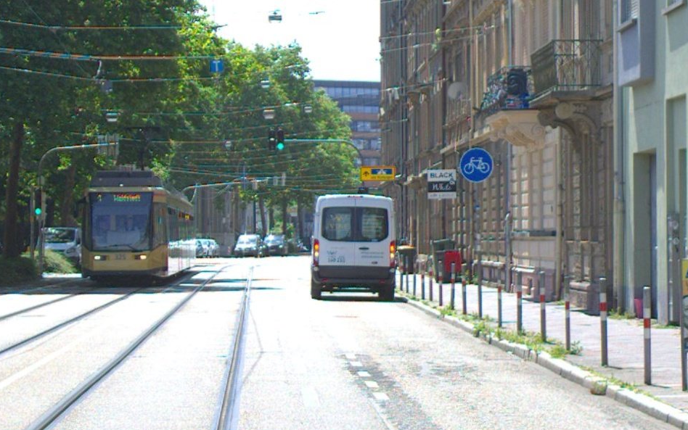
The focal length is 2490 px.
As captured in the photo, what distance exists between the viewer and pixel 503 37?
232 feet

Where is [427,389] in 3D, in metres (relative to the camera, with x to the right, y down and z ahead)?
(0.84, 1.75, 24.95)

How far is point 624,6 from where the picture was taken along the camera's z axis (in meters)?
45.8

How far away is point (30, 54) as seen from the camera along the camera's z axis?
72.6m

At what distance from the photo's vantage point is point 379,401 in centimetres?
2333

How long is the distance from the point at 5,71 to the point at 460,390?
4810 centimetres

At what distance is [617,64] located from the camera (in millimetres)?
47804

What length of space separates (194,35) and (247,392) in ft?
180

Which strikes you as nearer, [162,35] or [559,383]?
[559,383]

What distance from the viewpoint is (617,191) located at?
47834 millimetres

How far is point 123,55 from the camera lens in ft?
258

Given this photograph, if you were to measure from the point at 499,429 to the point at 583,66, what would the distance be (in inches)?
1289

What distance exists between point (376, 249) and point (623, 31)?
578 inches

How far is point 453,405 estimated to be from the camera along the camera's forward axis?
22714mm

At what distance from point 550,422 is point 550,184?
38079mm

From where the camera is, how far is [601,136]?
162ft

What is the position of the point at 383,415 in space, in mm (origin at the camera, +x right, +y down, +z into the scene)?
(338, 1710, 21274)

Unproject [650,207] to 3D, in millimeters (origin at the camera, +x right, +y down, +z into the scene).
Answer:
(5299, -132, 43164)

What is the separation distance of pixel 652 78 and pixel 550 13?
17.5 m
